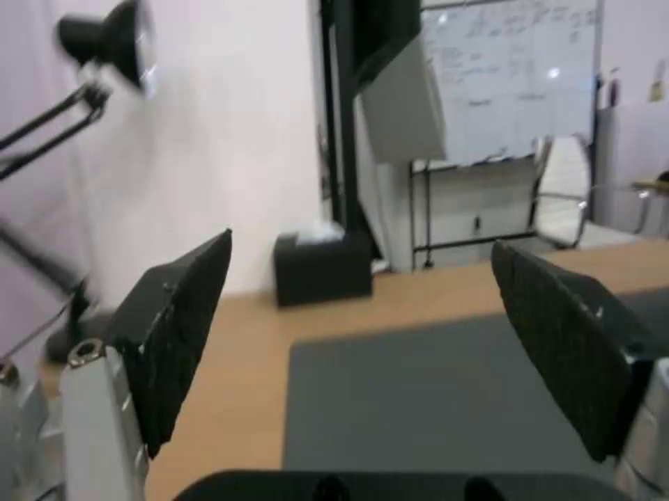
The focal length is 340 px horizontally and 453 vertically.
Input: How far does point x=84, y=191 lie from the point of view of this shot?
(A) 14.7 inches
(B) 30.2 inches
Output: B
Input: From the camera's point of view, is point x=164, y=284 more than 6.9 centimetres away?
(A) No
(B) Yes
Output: B
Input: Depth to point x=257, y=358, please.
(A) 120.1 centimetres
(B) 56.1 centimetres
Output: B
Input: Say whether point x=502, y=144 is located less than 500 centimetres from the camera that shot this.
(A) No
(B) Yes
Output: B
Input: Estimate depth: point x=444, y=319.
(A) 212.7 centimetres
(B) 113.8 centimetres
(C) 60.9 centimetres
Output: C
